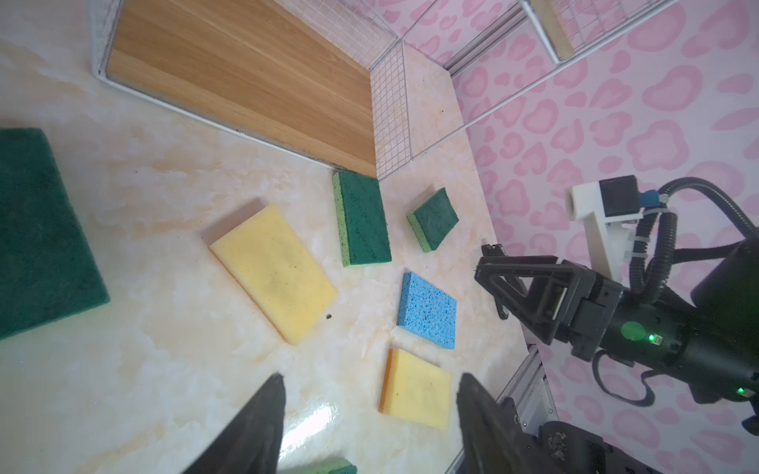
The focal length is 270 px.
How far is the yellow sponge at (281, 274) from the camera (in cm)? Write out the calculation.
Real size ≈ 11.3 cm
Opposite edges: (240, 224), (318, 318)
Apparent size = √((318 − 240)² + (318 − 224)²) = 122 px
Distance from the camera = focal length × real size / apparent size = 270 × 11.3 / 122 = 25.0 cm
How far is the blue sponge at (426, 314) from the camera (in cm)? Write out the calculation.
Real size ≈ 8.2 cm
Opposite edges: (417, 335), (439, 289)
Apparent size = √((439 − 417)² + (335 − 289)²) = 51 px
Distance from the camera = focal length × real size / apparent size = 270 × 8.2 / 51 = 43.4 cm
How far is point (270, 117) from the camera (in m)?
0.297
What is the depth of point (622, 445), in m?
0.580
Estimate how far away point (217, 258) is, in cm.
23.2
